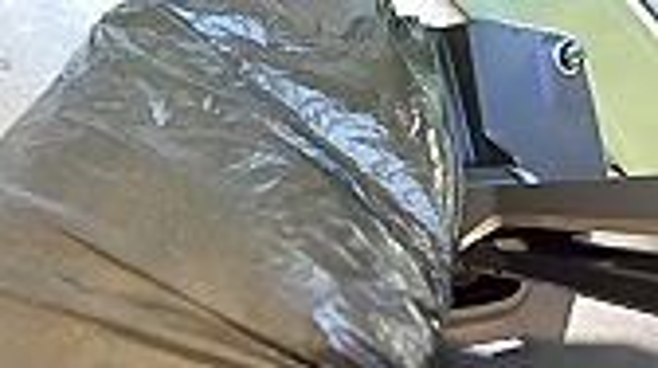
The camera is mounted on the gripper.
> Estimate how far from the lens the point at (644,29) is.
30.3 inches
> How far does the point at (585,123) sit from the point at (569,315)?
12.0 inches
> What distance separates the point at (534,150) from the point at (644,29)?
20.4 inches
> Distance, the point at (522,213) to the point at (526,41)?
17.2 inches
> Give me the range from the camera to the point at (526,41).
22.3 inches
> The point at (268,88) or the point at (585,123): which one is farther away from the camera?
the point at (585,123)
> Give me the depth of the point at (522,213).
9.9 inches
